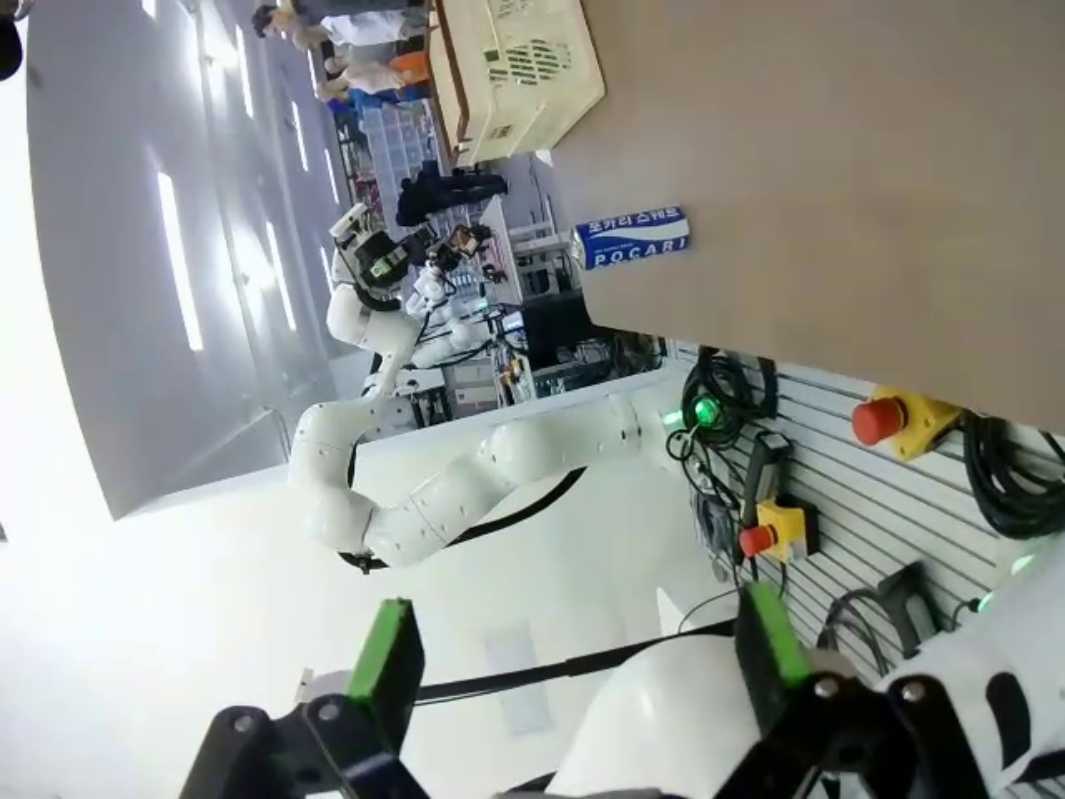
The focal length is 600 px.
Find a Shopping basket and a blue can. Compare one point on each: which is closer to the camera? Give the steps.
Shopping basket: at (518, 69), depth ≈ 73.0 cm
Blue can: at (631, 238), depth ≈ 63.6 cm
Comparison: 63.6 < 73.0
Answer: blue can
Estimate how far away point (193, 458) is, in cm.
269.3
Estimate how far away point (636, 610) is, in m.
2.190
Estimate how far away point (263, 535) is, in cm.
201.6
